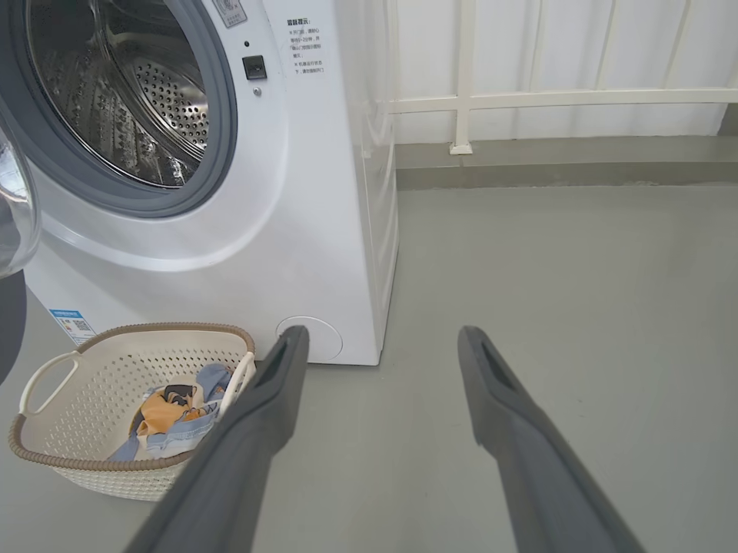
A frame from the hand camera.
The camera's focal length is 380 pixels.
Say the depth of the spot at [527, 134]. 125.2 cm
what is distance of the spot at [653, 299] to the camera 69.7 cm
Is the spot at [325, 211] in excess of 30 cm from the lens? True or false? true
What is the depth value of the spot at [73, 137]? 52.5 cm
Given 40 cm, is the spot at [450, 319] nearer the camera than that? True or false? false
Between the spot at [320, 37] and the spot at [189, 230], which is nearer the lens? the spot at [320, 37]
What's the spatial distance between the spot at [527, 134] and the spot at [73, 137]? 122.6 cm
